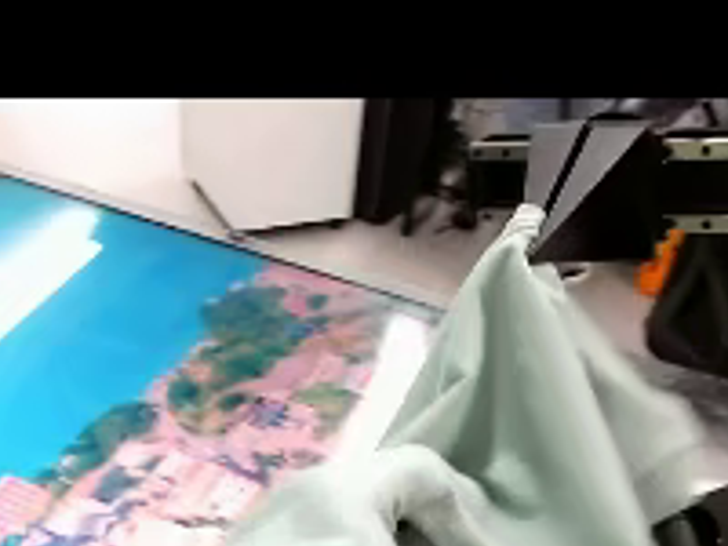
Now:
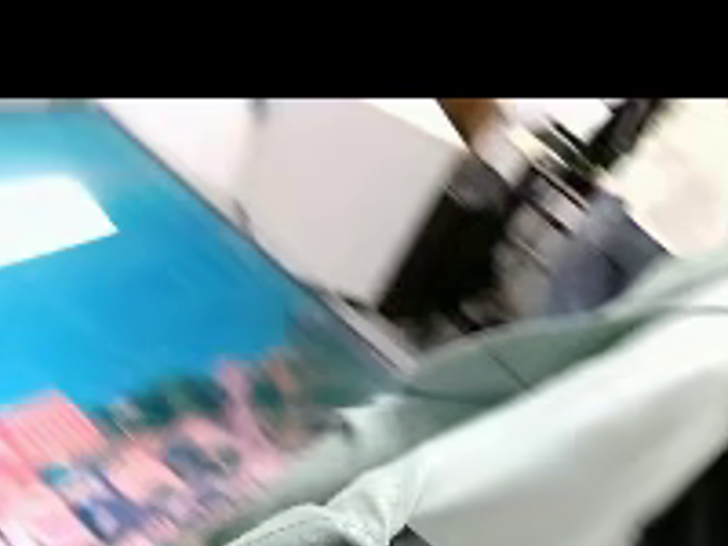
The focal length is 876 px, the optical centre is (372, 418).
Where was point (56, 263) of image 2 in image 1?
out of view
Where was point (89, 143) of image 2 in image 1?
out of view
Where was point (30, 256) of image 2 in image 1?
out of view
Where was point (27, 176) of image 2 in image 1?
out of view
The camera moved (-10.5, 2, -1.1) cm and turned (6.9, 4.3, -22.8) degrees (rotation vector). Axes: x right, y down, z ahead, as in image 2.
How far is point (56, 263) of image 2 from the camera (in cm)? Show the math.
Same point in image 1: out of view, so can't triangulate
Depth ≈ 101.7 cm
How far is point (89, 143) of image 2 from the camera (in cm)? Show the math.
Same point in image 1: out of view, so can't triangulate
Depth ≈ 125.2 cm
